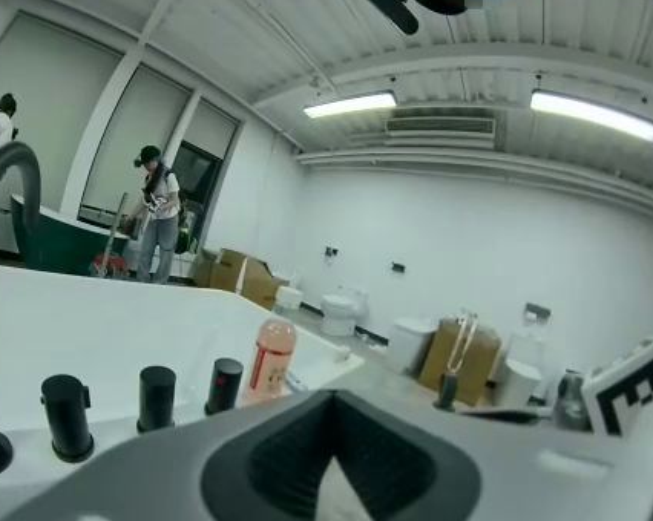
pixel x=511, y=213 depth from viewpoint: 2.3 metres
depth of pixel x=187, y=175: 2.7 metres
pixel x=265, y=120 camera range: 3.0 metres
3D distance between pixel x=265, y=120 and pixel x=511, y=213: 3.4 metres
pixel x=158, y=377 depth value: 0.2 metres
